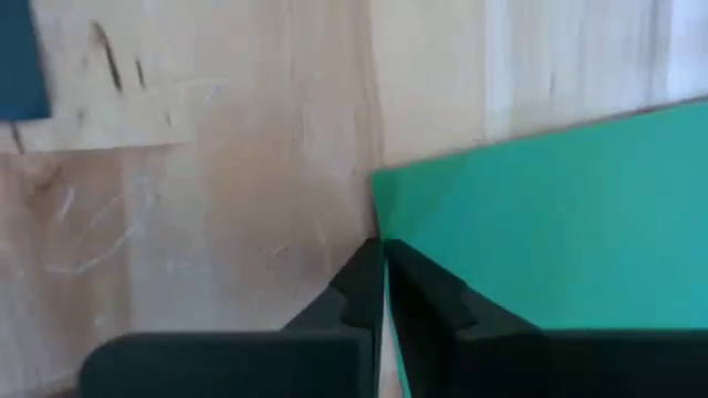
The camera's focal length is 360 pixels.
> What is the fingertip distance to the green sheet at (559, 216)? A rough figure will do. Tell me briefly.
7 cm, roughly.
